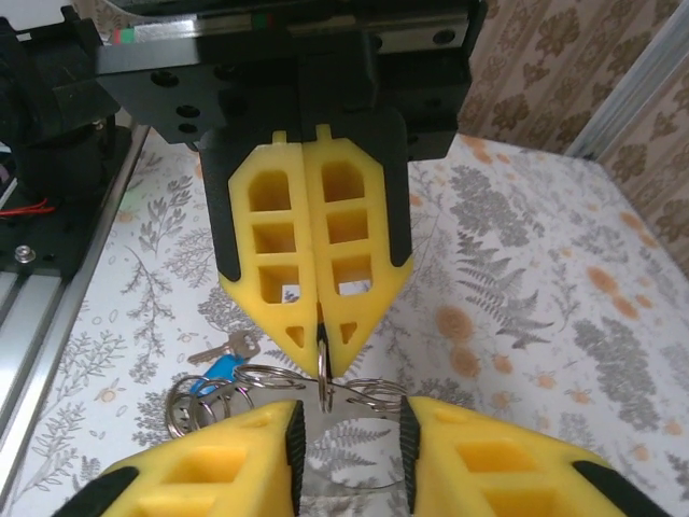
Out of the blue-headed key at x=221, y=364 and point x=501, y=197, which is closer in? The blue-headed key at x=221, y=364.
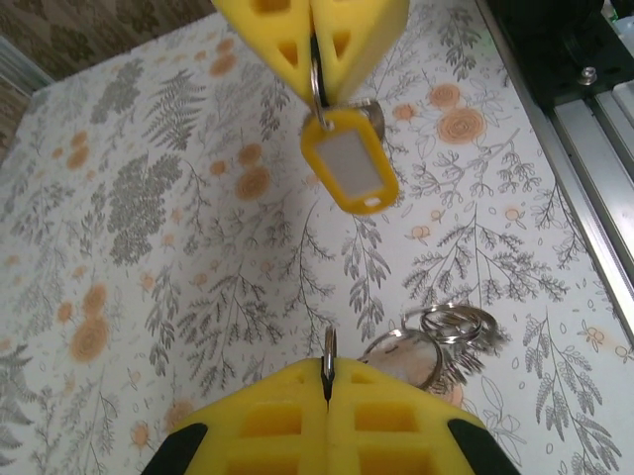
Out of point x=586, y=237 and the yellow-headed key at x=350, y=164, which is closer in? The yellow-headed key at x=350, y=164.
